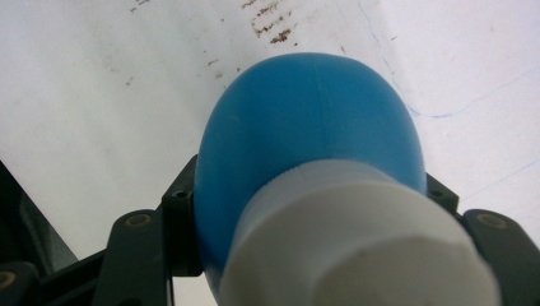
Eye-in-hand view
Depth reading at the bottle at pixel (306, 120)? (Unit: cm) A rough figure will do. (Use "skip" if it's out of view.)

Around 9 centimetres.

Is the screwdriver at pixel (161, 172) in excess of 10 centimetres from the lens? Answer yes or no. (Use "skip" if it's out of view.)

skip

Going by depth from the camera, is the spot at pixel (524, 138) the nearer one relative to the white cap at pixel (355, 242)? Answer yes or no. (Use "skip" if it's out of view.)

No

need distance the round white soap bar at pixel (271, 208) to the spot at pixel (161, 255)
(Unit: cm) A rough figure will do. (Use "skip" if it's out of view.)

skip

